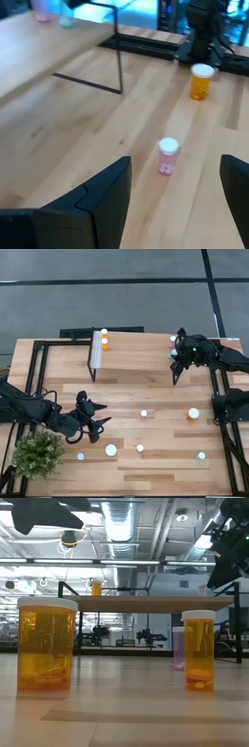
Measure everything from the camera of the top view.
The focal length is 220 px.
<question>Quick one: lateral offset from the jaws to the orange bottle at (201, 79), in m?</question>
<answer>0.084 m to the right or so.</answer>
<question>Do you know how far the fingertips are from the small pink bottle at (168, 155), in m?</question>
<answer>That's about 0.211 m.</answer>
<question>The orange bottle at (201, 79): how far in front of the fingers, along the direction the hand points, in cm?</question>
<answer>Estimated 37.0 cm.</answer>
